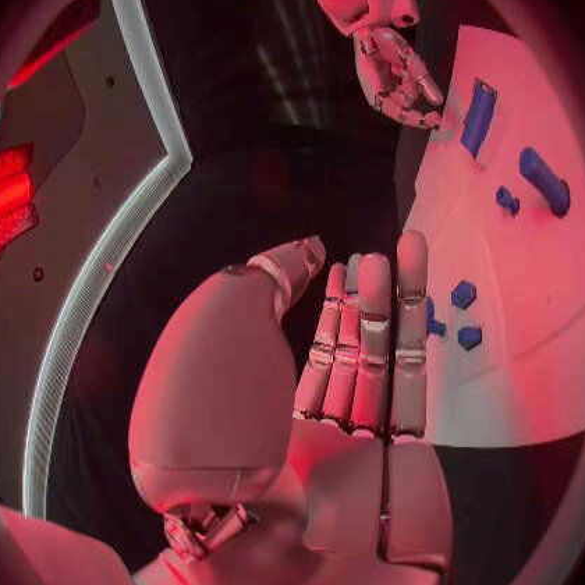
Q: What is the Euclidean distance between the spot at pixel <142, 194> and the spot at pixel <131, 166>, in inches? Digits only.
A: 8.7
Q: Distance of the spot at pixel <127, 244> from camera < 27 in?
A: no
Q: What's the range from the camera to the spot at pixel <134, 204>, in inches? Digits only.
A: 44.3
